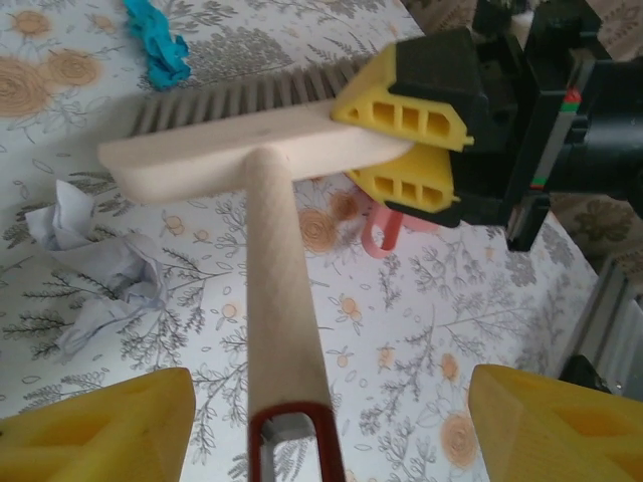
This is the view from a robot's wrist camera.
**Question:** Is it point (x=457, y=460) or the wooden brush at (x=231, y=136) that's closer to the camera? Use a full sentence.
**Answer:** Point (x=457, y=460) and the wooden brush at (x=231, y=136) differ in depth, and the closer of them is the wooden brush at (x=231, y=136).

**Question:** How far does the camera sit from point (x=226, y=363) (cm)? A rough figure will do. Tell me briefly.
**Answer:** Point (x=226, y=363) appears at a camera distance of 24 cm.

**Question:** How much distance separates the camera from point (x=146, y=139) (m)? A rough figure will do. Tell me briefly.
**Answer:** The z-distance from the camera to point (x=146, y=139) is 0.19 m.

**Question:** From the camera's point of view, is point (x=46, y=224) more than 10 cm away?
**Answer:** Yes.

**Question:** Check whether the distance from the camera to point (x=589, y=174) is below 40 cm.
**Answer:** Yes.

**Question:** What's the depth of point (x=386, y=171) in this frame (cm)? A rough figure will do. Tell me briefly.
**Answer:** The camera sees point (x=386, y=171) at a depth of 19 cm.

